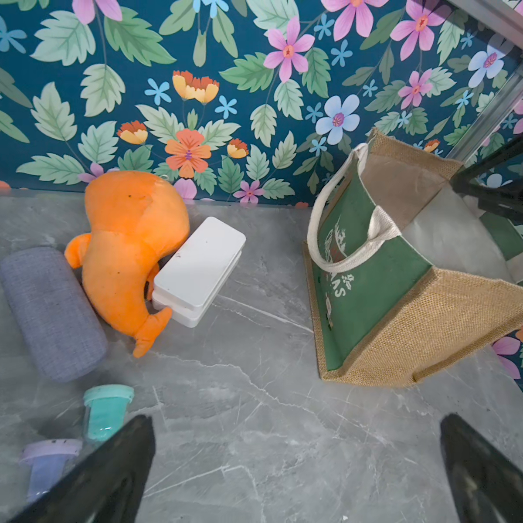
The actual distance between the orange plush toy at [133, 244] and the grey fabric roll at [51, 312] is close to 4.0 inches.
The physical length of the white box comes to roughly 5.4 inches.
The longest measurement of the grey fabric roll is around 6.1 inches.
The grey fabric roll lies at roughly 11.8 inches from the camera.
In camera coordinates, the orange plush toy has a depth of 13.7 inches.
The white box sits 15.0 inches from the camera.
